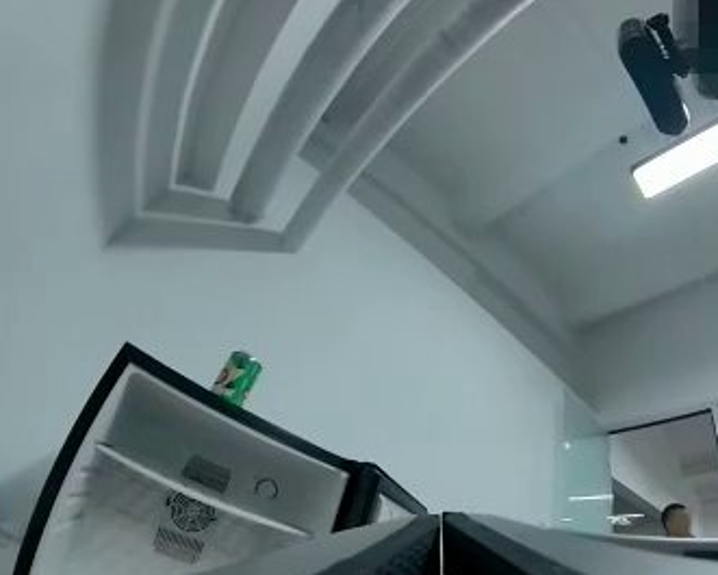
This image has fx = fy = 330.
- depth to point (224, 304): 113.1 centimetres.
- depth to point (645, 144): 148.3 centimetres.
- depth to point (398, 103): 81.0 centimetres.
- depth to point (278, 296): 126.0 centimetres.
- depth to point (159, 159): 101.0 centimetres.
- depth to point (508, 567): 5.4 centimetres.
